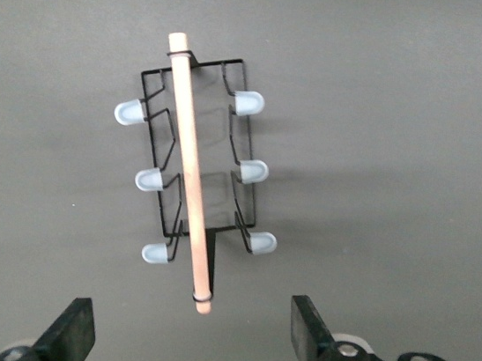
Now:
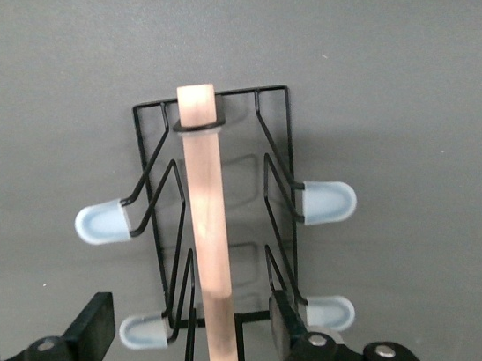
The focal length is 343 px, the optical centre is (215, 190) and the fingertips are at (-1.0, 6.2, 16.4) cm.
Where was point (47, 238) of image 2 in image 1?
[77, 168]
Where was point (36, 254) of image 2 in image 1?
[69, 180]
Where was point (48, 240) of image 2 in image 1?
[78, 170]
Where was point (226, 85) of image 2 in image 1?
[202, 59]
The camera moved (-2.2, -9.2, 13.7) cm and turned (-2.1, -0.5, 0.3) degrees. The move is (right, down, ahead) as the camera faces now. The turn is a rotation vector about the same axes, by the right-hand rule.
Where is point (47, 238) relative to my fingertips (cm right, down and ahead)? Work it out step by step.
Match in image 1: (77, 168)
Lens distortion: small
With the camera's turn undone = (77, 168) rotated by (2.1, 0.5, -0.3) degrees = (80, 156)
Disparity in y = 156 − 238 = -82 px
Pixels from centre = 156 − 190 = -34 px
Depth = (focal length × move down − pixels from centre × move ahead) / disparity = (343 × (-9.2) − (-34) × 13.7) / (-82) = (-3155.6 − (-465.8)) / (-82) = -2689.8 / (-82) = 32.8 cm
Right of the camera = (x − centre x) × depth / focal length = (47 − 215) × 32.8 / 343 = -16.1 cm
Down from the camera = (y − centre y) × depth / focal length = (238 − 190) × 32.8 / 343 = 4.6 cm
From the fingertips = (right, down, depth) − fingertips = (-16.1, 4.6, 32.8) − (-1.0, 6.2, 16.4) = (-15.1, -1.6, 16.4) cm
Between the fingers? no
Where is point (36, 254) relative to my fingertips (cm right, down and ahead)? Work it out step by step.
Match in image 1: (69, 180)
Lens distortion: small
With the camera's turn undone = (69, 180) rotated by (2.1, 0.5, -0.3) degrees = (72, 168)
Disparity in y = 168 − 254 = -86 px
Pixels from centre = 168 − 190 = -22 px
Depth = (focal length × move down − pixels from centre × move ahead) / disparity = (343 × (-9.2) − (-22) × 13.7) / (-86) = (-3155.6 − (-301.4)) / (-86) = -2854.2 / (-86) = 33.2 cm
Right of the camera = (x − centre x) × depth / focal length = (36 − 215) × 33.2 / 343 = -17.3 cm
Down from the camera = (y − centre y) × depth / focal length = (254 − 190) × 33.2 / 343 = 6.2 cm
From the fingertips = (right, down, depth) − fingertips = (-17.3, 6.2, 33.2) − (-1.0, 6.2, 16.4) = (-16.3, 0.0, 16.8) cm
Between the fingers? no
